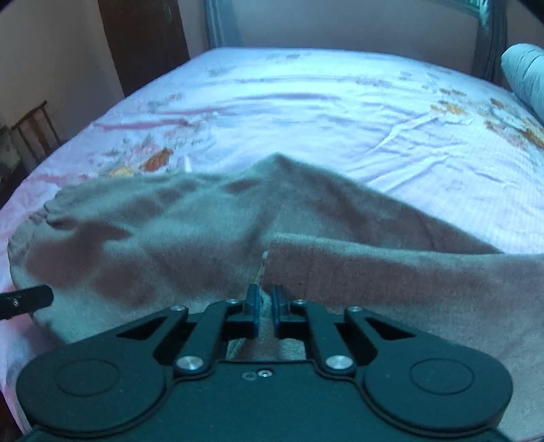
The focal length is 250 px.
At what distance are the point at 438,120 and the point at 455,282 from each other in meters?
0.34

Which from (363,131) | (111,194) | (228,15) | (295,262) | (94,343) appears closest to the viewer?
(94,343)

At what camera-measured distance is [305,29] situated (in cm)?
109.7

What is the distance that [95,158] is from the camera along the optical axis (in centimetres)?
38.5

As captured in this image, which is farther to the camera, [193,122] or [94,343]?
[193,122]

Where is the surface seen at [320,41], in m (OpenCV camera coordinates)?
(0.311, -1.085, 1.129)

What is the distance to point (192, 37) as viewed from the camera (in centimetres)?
129.9

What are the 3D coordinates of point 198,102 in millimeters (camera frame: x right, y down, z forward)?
(-146, -278, 482)

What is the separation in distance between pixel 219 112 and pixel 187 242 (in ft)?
1.06

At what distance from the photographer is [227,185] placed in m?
0.23

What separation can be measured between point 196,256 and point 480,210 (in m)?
0.29

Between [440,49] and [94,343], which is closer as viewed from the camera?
[94,343]

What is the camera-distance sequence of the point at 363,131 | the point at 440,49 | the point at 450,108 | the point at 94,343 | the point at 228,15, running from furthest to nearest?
1. the point at 228,15
2. the point at 440,49
3. the point at 450,108
4. the point at 363,131
5. the point at 94,343

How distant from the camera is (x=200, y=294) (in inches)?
6.71

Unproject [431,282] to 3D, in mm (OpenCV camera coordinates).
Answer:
(112, 35, 144)

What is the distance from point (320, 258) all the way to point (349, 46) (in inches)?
58.22

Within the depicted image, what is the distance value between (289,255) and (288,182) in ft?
0.28

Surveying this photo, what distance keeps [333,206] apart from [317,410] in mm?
176

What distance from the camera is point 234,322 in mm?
90

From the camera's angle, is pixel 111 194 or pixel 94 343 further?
pixel 111 194

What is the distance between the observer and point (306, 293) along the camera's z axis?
156 millimetres

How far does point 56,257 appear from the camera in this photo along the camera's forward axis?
0.618 feet

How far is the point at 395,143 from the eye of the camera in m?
0.29
